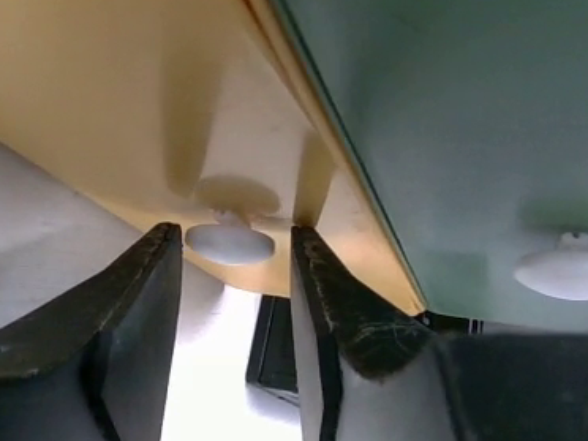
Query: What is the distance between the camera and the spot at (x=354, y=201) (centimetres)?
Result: 12 centimetres
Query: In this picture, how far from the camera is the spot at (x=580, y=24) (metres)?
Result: 0.06 metres
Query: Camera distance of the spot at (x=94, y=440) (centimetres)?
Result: 9 centimetres
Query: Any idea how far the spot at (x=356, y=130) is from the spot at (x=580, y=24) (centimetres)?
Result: 4 centimetres
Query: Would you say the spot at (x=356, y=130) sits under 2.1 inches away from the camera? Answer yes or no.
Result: no
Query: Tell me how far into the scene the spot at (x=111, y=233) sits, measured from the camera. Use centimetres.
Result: 17 centimetres
